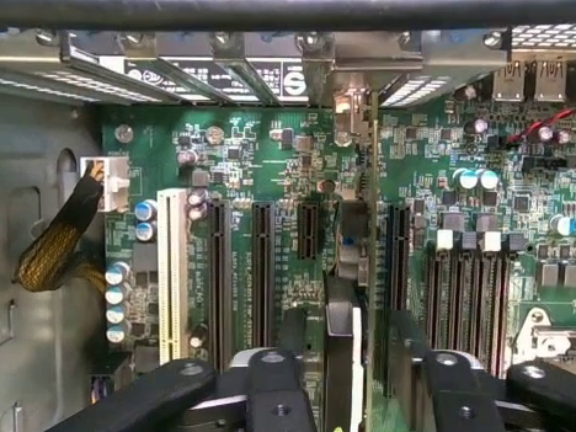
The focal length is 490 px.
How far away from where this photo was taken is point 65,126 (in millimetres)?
209

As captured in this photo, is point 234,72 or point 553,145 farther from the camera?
point 553,145

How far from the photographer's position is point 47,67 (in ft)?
0.392

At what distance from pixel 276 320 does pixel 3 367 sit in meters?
0.110

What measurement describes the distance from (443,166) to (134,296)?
6.13 inches

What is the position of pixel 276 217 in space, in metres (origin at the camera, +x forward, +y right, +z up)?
(0.226, -0.005, 0.000)

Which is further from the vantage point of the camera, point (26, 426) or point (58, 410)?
point (58, 410)

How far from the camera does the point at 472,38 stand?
0.105m

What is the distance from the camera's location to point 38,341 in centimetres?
19.5

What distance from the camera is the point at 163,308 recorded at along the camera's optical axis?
8.71 inches

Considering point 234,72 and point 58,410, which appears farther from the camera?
point 58,410

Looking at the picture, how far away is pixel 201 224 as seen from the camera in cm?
22.6

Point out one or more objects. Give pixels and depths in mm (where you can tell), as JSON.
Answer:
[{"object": "graphics card", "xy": [342, 328]}, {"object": "green motherboard", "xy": [473, 206], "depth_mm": 219}]

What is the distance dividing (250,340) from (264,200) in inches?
2.60

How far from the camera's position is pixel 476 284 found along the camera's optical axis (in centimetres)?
22.0

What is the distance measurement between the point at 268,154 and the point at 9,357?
0.420 ft

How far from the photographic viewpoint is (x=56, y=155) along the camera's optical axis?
0.203 meters

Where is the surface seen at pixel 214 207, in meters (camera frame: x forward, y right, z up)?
(0.218, -0.032, 0.004)
